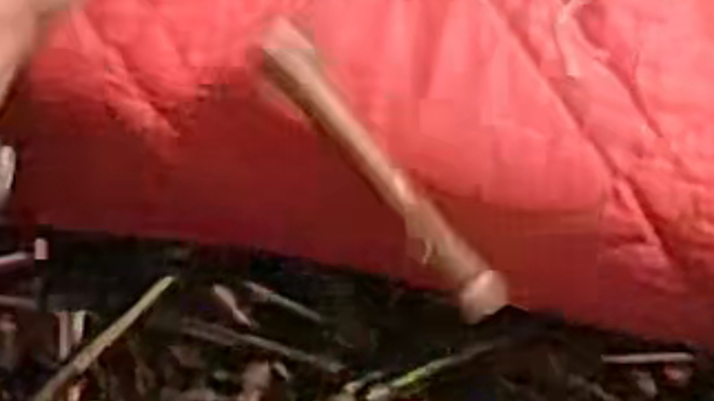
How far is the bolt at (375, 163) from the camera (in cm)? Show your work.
Endpoints: (266, 34), (497, 314)
True size ≈ 10.3 cm
Size in the image = sqrt((497 - 266)^2 + (314 - 34)^2) = 363 px
Focal length ≈ 1330 px
Distance = focal length * true size / size in the image = 1330 * 10.3 / 363 = 37.7 cm
